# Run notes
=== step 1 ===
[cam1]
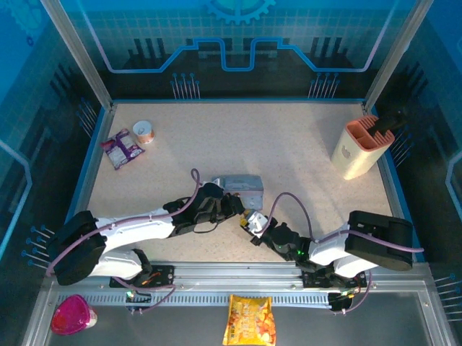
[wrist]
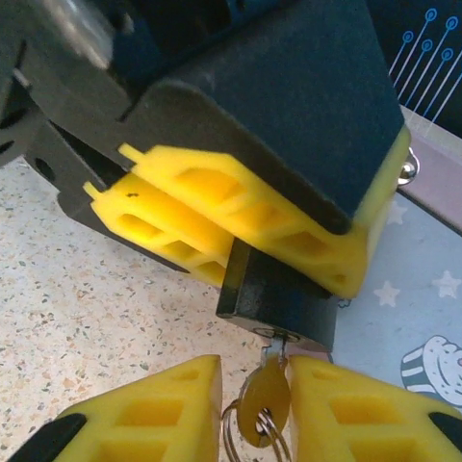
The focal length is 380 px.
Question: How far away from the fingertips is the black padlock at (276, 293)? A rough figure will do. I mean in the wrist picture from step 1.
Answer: 24 mm

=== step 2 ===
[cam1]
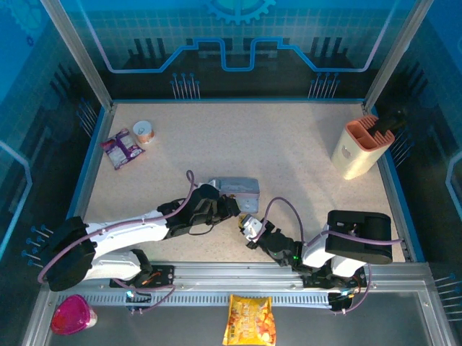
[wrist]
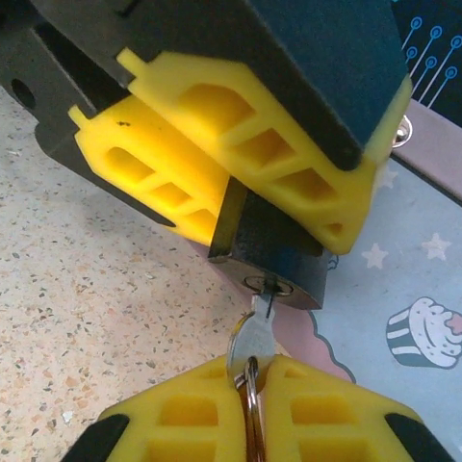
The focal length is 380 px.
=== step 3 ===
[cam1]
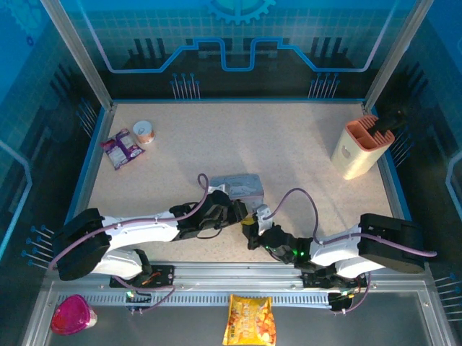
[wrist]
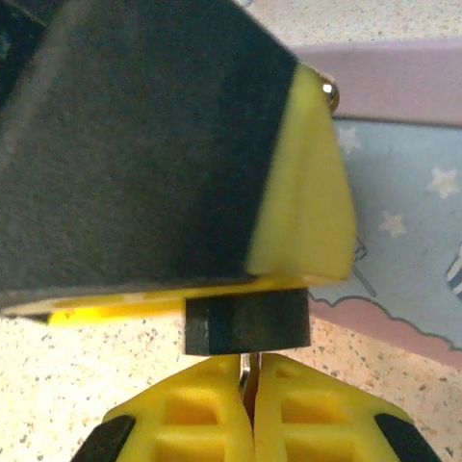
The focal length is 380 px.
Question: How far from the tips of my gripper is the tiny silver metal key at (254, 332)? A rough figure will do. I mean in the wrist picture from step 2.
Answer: 15 mm

